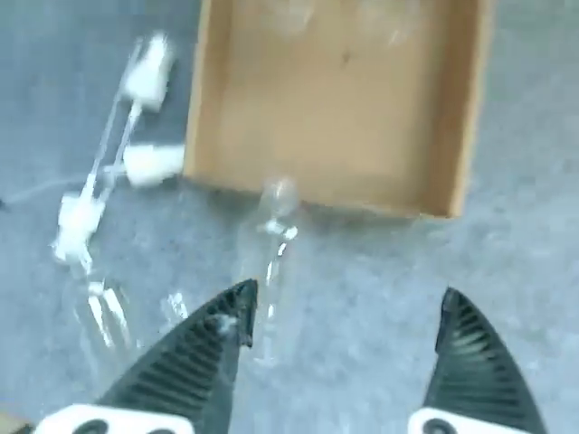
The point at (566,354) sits 10.3 inches from the camera.
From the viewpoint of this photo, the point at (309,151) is 10.2 inches away.
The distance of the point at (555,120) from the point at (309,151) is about 6.1 inches.
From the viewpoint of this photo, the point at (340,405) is 10.5 inches away.
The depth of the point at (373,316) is 10.4 inches.
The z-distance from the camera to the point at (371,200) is 10.2 inches.
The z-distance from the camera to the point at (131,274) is 10.5 inches.
